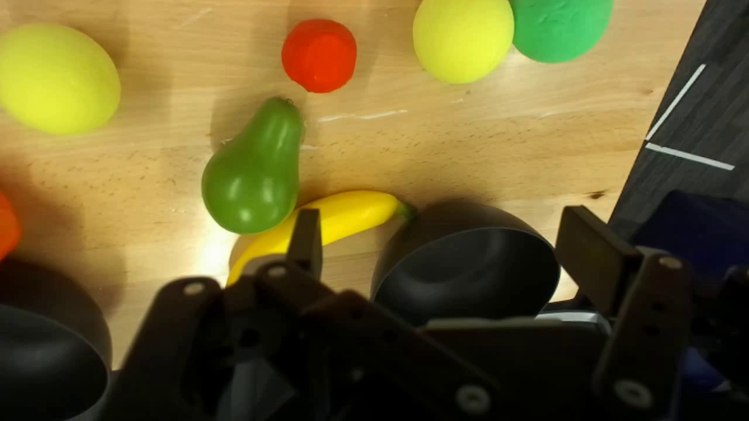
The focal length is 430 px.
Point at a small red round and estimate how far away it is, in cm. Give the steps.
Location: (318, 53)
Opposite edges: (282, 56), (356, 56)
Apparent span = 356 − 282 = 74 px
Real span ≈ 4.5 cm
Distance from the camera = focal length × real span / apparent span = 430 × 4.5 / 74 = 26.1 cm
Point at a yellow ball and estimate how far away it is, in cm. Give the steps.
Location: (58, 72)
Opposite edges: (60, 25), (60, 134)
Apparent span = 134 − 25 = 109 px
Real span ≈ 5.7 cm
Distance from the camera = focal length × real span / apparent span = 430 × 5.7 / 109 = 22.5 cm
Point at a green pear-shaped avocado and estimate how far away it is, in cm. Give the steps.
Location: (250, 173)
Opposite edges: (216, 221), (302, 131)
Apparent span = √((302 − 216)² + (221 − 131)²) = 124 px
Real span ≈ 8.4 cm
Distance from the camera = focal length × real span / apparent span = 430 × 8.4 / 124 = 29.1 cm
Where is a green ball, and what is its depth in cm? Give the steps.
Location: (560, 25)
Opposite edges: (515, 31), (604, 31)
Apparent span = 604 − 515 = 89 px
Real span ≈ 5.1 cm
Distance from the camera = focal length × real span / apparent span = 430 × 5.1 / 89 = 24.6 cm
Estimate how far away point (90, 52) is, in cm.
23.1
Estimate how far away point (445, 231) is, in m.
0.337
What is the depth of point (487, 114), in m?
0.325
